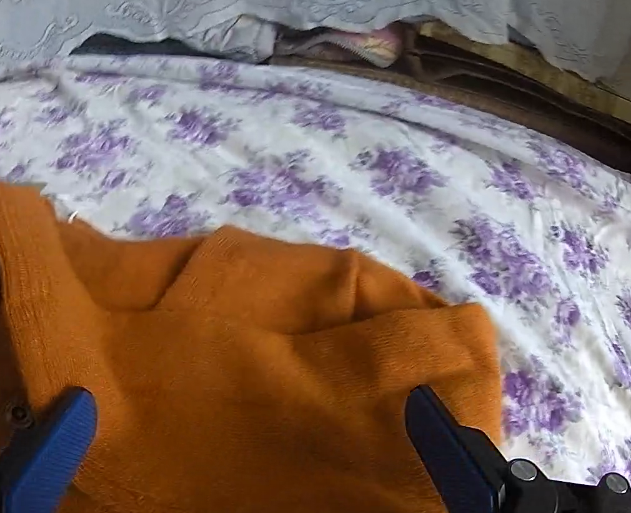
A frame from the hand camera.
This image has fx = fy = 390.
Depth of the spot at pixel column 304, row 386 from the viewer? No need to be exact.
139 mm
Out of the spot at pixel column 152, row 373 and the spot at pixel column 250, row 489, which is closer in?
the spot at pixel column 250, row 489
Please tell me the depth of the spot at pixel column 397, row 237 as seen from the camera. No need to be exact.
233 mm
